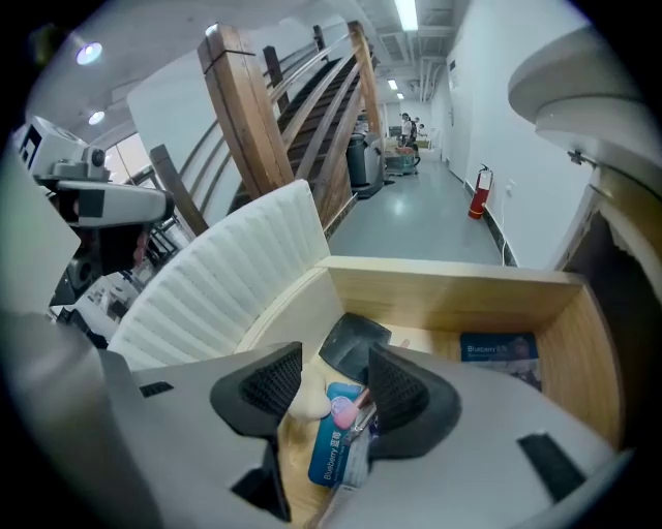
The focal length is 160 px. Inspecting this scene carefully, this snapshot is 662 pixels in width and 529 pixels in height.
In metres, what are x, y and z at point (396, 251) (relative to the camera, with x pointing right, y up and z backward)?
(0.458, 0.124, -1.123)

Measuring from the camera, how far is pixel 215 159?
4.529 ft

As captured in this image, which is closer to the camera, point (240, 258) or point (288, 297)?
point (240, 258)

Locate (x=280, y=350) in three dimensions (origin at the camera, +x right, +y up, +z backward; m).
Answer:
(-0.033, -0.050, -0.086)

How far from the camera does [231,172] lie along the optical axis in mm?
1593

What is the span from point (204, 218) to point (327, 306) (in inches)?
81.61

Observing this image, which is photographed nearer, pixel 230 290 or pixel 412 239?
pixel 230 290

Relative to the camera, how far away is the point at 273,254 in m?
0.113

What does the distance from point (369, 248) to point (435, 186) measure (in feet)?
5.654

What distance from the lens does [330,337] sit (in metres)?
0.184

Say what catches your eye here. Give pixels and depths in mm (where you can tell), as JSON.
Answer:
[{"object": "drawer", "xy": [446, 285], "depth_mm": 110}, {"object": "blue booklet", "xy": [498, 351]}, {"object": "pink-tipped stick", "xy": [345, 413], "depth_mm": 124}, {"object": "blue packet", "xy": [333, 447]}]

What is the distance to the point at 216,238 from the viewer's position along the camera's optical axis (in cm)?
8.1

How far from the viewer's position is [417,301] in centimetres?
13.5

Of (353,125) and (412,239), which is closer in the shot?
(412,239)

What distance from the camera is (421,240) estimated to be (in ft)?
3.776

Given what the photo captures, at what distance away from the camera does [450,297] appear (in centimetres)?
11.7

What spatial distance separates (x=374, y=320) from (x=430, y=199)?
6.538 ft

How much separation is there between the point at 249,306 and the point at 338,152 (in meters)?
1.570
